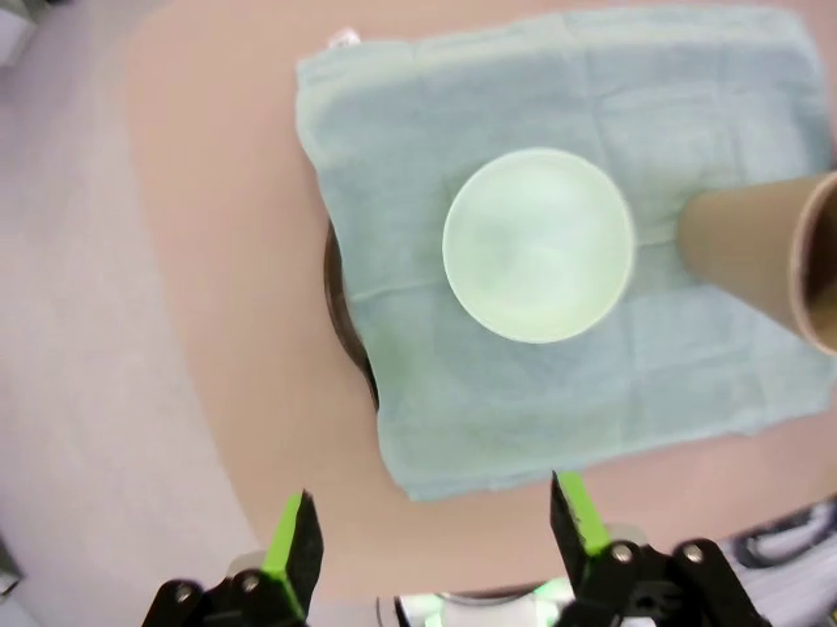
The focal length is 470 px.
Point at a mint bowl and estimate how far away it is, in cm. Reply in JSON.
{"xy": [539, 243], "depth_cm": 30.5}
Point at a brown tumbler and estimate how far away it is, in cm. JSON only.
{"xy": [772, 255], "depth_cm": 16.8}
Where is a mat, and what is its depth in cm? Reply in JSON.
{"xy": [563, 379], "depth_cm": 33.9}
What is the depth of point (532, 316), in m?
0.306
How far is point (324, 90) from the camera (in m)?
0.299
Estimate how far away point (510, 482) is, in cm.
37.2
